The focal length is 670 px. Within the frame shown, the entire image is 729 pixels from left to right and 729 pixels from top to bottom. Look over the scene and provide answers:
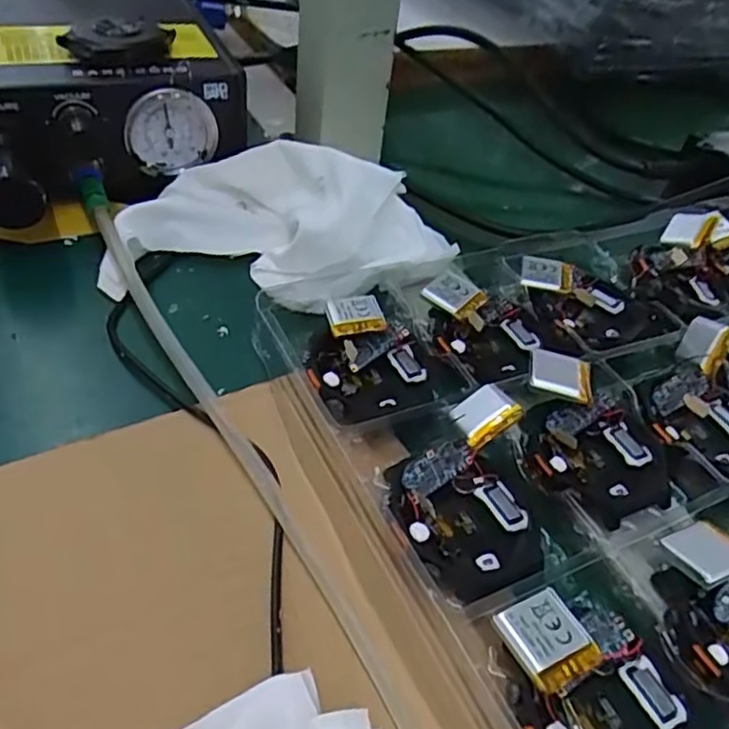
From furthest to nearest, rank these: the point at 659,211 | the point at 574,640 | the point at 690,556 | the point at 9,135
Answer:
1. the point at 659,211
2. the point at 9,135
3. the point at 690,556
4. the point at 574,640

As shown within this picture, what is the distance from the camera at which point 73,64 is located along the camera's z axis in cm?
31.0

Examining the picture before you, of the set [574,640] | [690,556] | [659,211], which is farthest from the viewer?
[659,211]

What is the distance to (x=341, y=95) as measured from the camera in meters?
0.36

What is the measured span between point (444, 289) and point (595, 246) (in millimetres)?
106

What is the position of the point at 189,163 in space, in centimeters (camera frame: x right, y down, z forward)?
(-9.1, -10.4, 34.7)

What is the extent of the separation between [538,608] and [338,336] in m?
0.12

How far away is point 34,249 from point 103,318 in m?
0.06

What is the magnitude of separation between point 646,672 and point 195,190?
11.09 inches

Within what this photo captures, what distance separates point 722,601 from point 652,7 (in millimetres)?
490

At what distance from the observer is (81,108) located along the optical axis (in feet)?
0.99

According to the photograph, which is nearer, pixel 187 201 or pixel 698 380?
pixel 698 380

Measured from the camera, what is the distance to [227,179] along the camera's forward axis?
0.34 meters

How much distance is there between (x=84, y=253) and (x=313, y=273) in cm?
10.8

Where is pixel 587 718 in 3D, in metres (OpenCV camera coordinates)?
(0.060, 0.095, 0.180)

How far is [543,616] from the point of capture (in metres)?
0.18

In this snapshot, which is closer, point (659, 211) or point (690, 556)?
point (690, 556)

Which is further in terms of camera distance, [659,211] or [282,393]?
[659,211]

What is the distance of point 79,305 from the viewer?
28.6cm

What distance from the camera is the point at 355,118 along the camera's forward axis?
14.59 inches

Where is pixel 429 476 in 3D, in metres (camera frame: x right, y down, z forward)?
(0.021, 0.037, 0.220)

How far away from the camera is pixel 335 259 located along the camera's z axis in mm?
307

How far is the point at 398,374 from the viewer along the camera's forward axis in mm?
264
